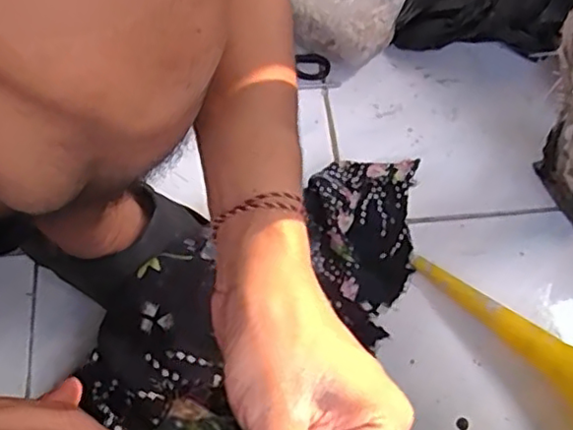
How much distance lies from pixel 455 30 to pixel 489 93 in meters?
0.083

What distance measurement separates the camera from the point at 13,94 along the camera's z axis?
7.95 inches

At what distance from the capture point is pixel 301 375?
0.795ft

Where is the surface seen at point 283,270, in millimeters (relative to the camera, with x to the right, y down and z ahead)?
(-2, 23, 261)

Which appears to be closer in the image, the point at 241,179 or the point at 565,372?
the point at 241,179

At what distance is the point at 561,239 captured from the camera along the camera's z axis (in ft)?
2.005

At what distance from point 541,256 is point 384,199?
6.21 inches

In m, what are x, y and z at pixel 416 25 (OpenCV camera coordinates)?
(0.139, -0.202, 0.683)

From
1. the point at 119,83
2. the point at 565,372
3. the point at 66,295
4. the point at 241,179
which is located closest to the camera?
the point at 119,83

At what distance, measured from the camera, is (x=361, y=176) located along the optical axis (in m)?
0.636

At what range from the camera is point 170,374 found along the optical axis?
0.495m

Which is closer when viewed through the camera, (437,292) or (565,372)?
(565,372)

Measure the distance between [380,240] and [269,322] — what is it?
36.5cm

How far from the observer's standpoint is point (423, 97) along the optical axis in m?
0.696

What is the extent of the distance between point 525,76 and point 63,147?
1.951 ft

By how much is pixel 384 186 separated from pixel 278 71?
1.095 feet

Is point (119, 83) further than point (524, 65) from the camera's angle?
No

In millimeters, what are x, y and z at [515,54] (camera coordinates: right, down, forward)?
(254, -177, 711)

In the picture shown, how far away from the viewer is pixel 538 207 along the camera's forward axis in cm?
62.7

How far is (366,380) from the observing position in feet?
0.834

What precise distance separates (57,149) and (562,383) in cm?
44.5

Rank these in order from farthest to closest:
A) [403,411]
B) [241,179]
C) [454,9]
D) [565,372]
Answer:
[454,9], [565,372], [241,179], [403,411]

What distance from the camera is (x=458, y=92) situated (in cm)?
70.0
